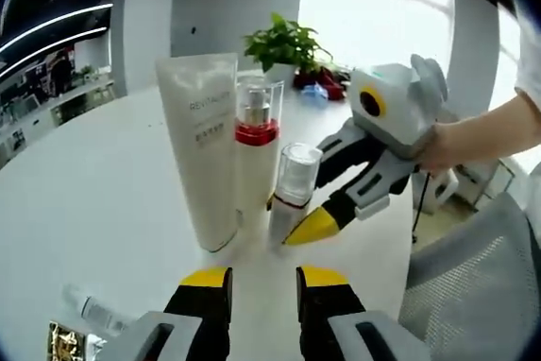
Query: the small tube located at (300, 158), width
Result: about 29 mm
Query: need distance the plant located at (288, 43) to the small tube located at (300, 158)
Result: about 838 mm
